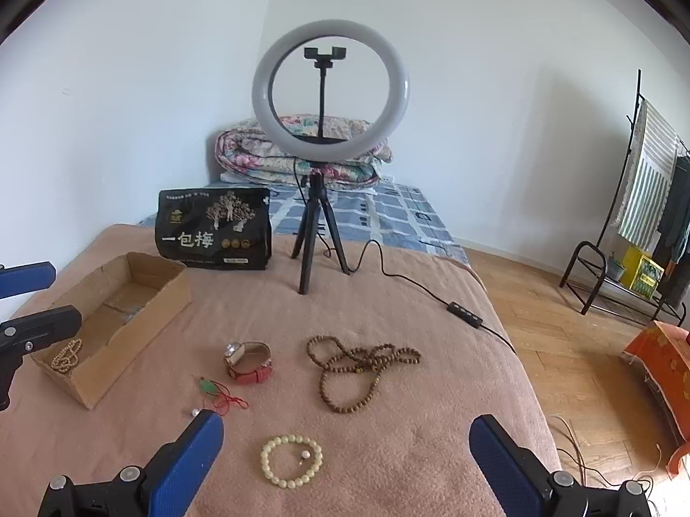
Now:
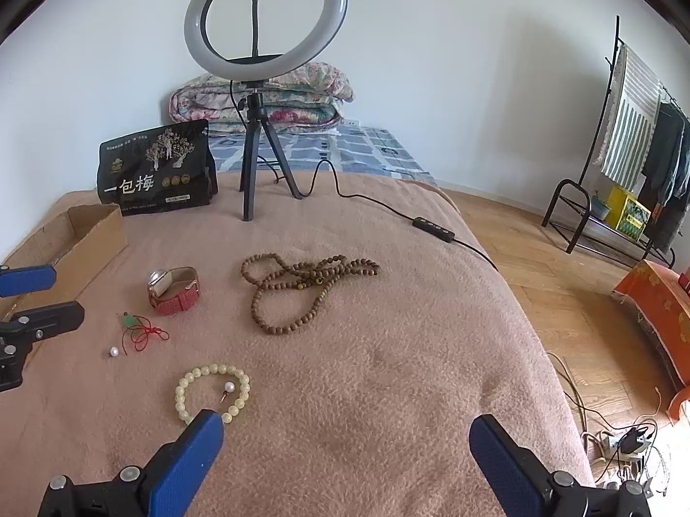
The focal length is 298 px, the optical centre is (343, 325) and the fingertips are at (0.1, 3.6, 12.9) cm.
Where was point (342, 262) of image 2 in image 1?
[391, 350]
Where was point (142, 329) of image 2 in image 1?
[222, 396]
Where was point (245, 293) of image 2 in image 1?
[313, 372]
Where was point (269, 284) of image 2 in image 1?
[332, 367]
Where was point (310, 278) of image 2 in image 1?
[366, 364]
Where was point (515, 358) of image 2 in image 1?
[523, 436]
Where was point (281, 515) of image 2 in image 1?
out of view
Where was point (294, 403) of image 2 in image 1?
[357, 470]
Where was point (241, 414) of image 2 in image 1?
[316, 476]
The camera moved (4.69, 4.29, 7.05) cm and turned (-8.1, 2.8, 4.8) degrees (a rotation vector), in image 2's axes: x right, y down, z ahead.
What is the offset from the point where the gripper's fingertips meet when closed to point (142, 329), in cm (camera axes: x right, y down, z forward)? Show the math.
Match in image 1: (222, 396)
Lens distortion: too large to triangulate
Estimated depth ≈ 24.1 cm
Right of the camera ≈ -19.5 cm
Down from the camera ≈ 0.3 cm
Offset = (right, down, depth) - fingertips = (-19.5, 0.3, 24.1) - (0.1, 3.6, 12.9) = (-19.6, -3.3, 11.2) cm
Between the fingers? no
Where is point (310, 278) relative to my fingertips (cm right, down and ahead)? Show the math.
Match in image 1: (366, 364)
Lens distortion: small
With the camera's turn undone = (366, 364) rotated by (8.1, -2.8, -4.8) degrees = (353, 320)
Shift in x = 353 - 310 = 43 px
Pixels from centre = 353 - 343 = 10 px
Depth = (focal length * move right - pixels from centre * move ahead) / shift = (298 * 4.69 - 10 * 7.05) / 43 = (1397.62 - 70.5) / 43 = 1327.12 / 43 = 30.9 cm
Right of the camera = (x - centre x) * depth / focal length = (310 - 343) * 30.9 / 298 = -3.4 cm
Down from the camera = (y - centre y) * depth / focal length = (278 - 325) * 30.9 / 298 = -4.9 cm
Offset = (right, down, depth) - fingertips = (-3.4, -4.9, 30.9) - (0.1, 3.6, 12.9) = (-3.5, -8.5, 18.0) cm
Between the fingers? no
